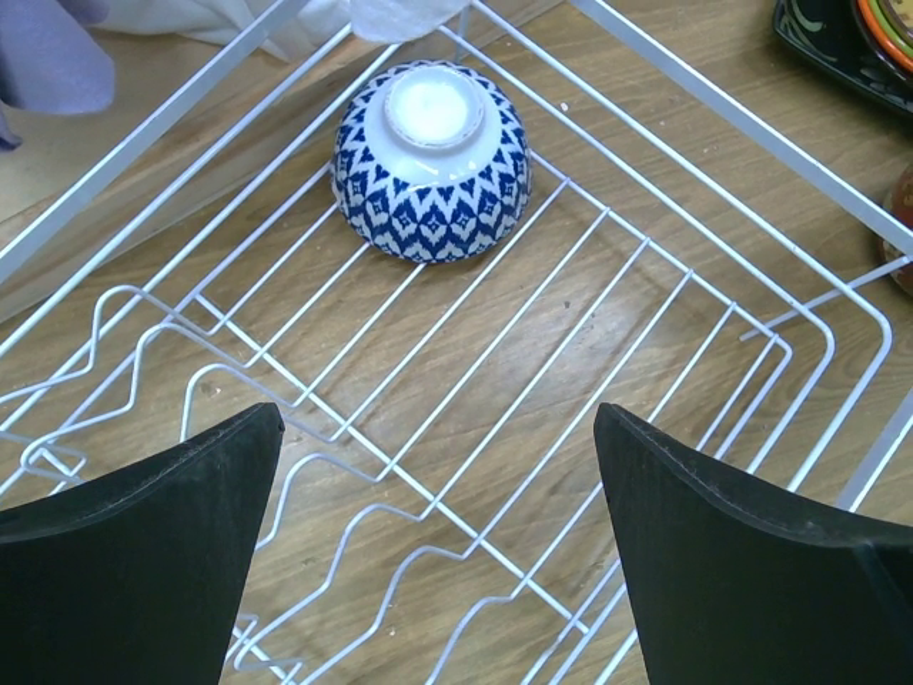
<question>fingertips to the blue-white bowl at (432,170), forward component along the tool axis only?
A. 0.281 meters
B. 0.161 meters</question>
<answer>B.</answer>
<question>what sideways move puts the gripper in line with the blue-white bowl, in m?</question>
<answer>0.007 meters left</answer>
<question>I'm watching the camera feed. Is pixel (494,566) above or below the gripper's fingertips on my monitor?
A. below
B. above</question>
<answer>A.</answer>
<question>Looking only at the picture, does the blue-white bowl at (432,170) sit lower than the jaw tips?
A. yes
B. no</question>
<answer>B.</answer>
